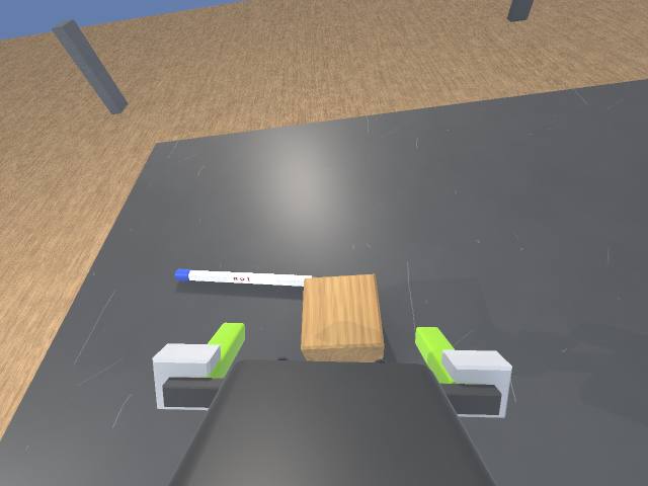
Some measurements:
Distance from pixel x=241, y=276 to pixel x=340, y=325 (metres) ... 0.11 metres
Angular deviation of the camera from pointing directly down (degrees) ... 38 deg
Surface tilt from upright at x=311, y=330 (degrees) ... 90 deg
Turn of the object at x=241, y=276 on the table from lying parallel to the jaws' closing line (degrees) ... 6 deg
